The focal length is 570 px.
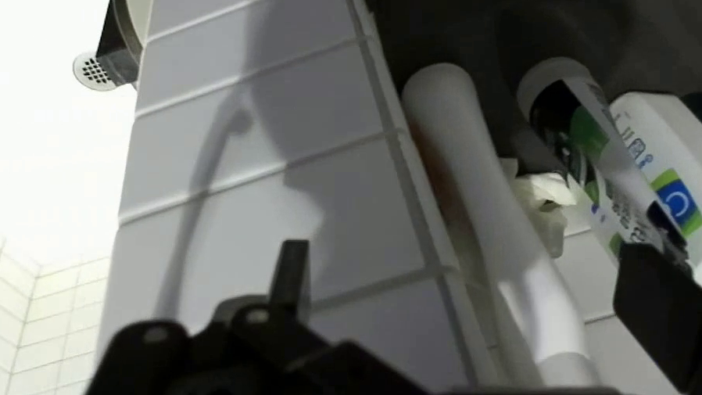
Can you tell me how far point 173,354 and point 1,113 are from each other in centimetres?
161.7

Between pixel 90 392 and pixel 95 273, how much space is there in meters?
1.77

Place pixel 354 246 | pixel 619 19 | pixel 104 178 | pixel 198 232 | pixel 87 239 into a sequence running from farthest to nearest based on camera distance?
1. pixel 87 239
2. pixel 104 178
3. pixel 619 19
4. pixel 198 232
5. pixel 354 246

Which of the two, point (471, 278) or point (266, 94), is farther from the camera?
point (266, 94)

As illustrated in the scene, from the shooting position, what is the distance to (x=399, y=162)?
0.23 meters

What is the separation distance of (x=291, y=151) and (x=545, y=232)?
0.773ft

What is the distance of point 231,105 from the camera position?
0.29m

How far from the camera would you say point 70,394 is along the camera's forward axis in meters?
1.42

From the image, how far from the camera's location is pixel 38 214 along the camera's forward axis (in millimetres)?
1732

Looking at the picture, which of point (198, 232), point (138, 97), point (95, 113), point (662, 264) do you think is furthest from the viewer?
point (95, 113)

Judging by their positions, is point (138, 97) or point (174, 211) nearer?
point (174, 211)

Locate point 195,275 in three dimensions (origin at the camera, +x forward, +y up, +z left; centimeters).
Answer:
(22.8, -3.1, 6.2)

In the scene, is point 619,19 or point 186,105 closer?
point 186,105

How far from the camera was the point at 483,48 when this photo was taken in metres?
0.36

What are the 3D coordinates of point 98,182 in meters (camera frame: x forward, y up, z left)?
(1.682, 0.043, 0.736)

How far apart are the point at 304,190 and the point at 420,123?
0.373 ft

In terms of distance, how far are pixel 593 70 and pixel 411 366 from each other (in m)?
0.29

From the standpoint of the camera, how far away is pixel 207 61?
12.99 inches

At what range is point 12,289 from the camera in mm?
1623

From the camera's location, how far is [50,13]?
1290 mm

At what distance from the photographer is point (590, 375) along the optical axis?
0.23 m

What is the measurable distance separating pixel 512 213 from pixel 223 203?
13.1 centimetres

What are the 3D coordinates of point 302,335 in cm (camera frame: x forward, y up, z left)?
(10.8, -2.6, 0.9)
